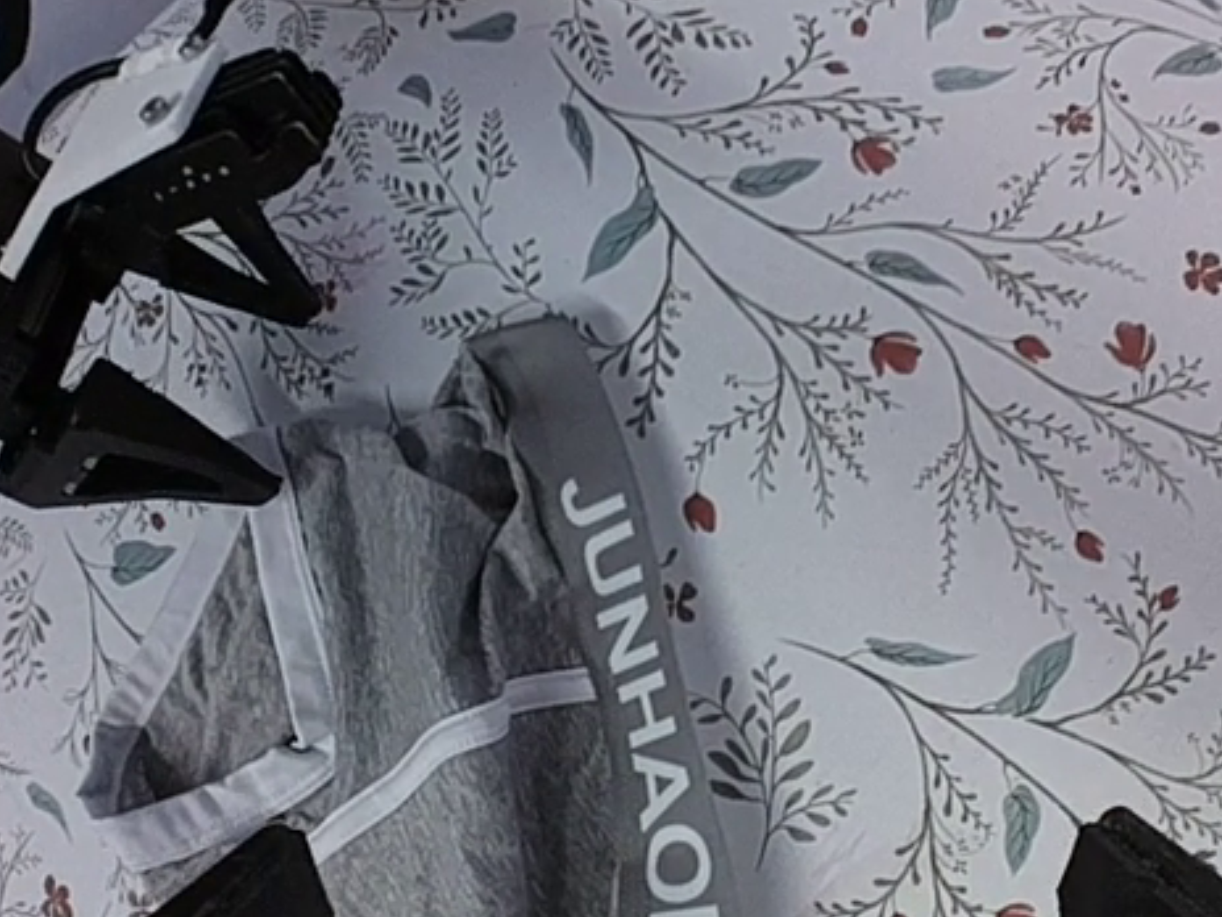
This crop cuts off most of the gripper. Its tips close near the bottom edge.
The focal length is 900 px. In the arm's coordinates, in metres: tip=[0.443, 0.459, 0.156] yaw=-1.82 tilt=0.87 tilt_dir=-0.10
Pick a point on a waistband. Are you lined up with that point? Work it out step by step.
Waistband: at (641, 718)
Spot straight below the gripper: (785, 827)
Offset right in the image ≈ -0.038 m
Offset up in the image ≈ 0.031 m
Image right, in the arm's axes = (cos(yaw), sin(yaw)) = (cos(-1.82), sin(-1.82)) = (-0.247, -0.969)
Image up, in the arm's axes = (-sin(yaw), cos(yaw)) = (0.969, -0.247)
Move = offset right · image right + offset up · image up = -0.038 · (-0.247, -0.969) + 0.031 · (0.969, -0.247) = (0.039, 0.029) m
Target = tip + move = (0.443, 0.459) + (0.039, 0.029) = (0.482, 0.488) m
Distance to move = √(0.039² + 0.029²) = 0.049 m
Lined up (within 0.02 m)? 0.049 ≥ 0.02, so no
